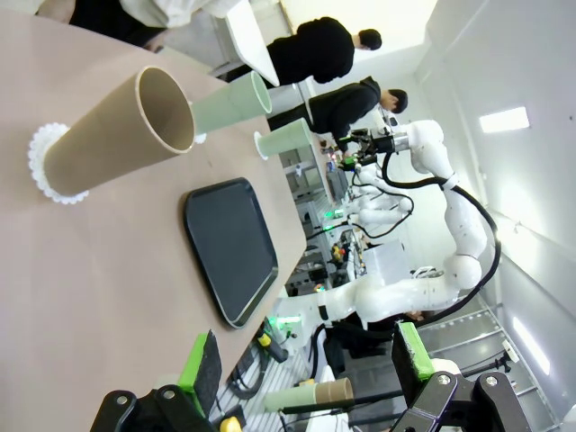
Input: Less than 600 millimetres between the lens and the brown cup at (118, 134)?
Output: Yes
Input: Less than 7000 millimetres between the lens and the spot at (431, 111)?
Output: Yes
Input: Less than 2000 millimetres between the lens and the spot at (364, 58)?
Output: No
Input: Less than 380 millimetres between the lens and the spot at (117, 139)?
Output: Yes
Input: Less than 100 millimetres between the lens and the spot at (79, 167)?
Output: No
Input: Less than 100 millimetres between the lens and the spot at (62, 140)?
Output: No
